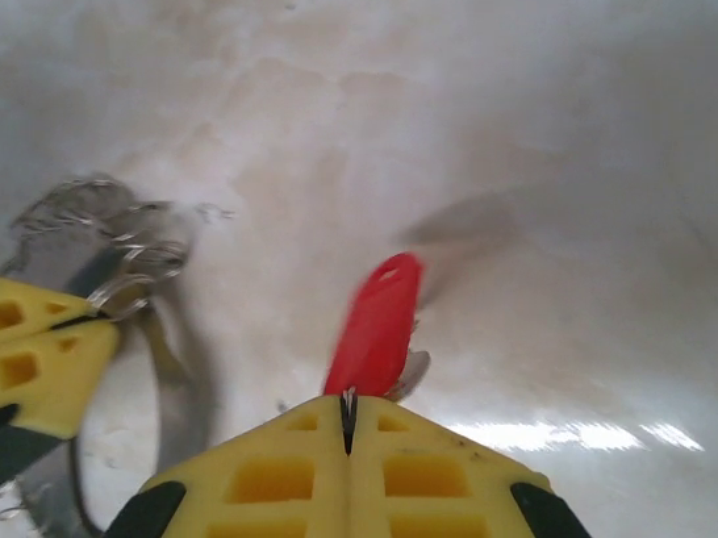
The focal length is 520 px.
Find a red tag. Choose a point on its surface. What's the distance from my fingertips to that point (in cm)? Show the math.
Where the fingertips would meet: at (350, 426), depth ~ 9.3 cm
Red tag: at (368, 362), depth ~ 10.5 cm
Forward = object depth - fingertip depth = 10.5 - 9.3 = 1.2 cm
Right of the fingertips ~ 0.4 cm
Down from the fingertips ~ -0.8 cm
Total distance = sqrt(forward**2 + right**2 + down**2) = sqrt(1.2**2 + 0.4**2 + (-0.8)**2) = 1.5 cm
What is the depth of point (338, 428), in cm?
7.8
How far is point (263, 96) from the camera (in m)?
0.167
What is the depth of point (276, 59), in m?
0.163
